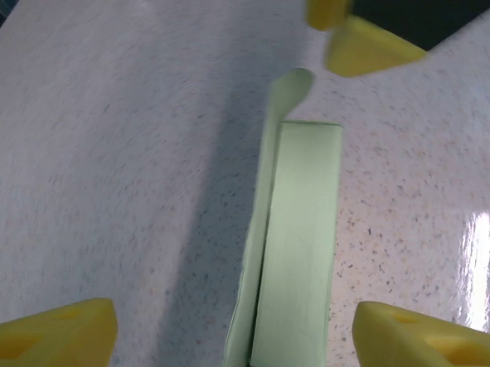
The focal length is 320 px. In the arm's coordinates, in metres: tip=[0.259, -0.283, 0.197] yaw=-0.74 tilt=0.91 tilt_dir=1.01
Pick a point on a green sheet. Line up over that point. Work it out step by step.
Green sheet: pixel (278, 343)
Going straight down, the gripper lands at: (268, 327)
Error right in the picture ≈ 0.004 m
Error up in the picture ≈ -0.007 m
Picture right, in the arm's axes = (cos(yaw), sin(yaw)) = (cos(-0.74), sin(-0.74)) = (0.738, -0.674)
Picture up, in the arm's axes = (-sin(yaw), cos(yaw)) = (0.674, 0.738)
Move = error right × picture right + error up × picture up = 0.004 × (0.738, -0.674) + (-0.007) × (0.674, 0.738) = (-0.002, -0.008) m
Target = tip + move = (0.259, -0.283) + (-0.002, -0.008) = (0.257, -0.291) m
Distance to move = √((-0.002)² + (-0.008)²) = 0.008 m
Already lined up (within 0.02 m)? 0.008 < 0.02, so yes
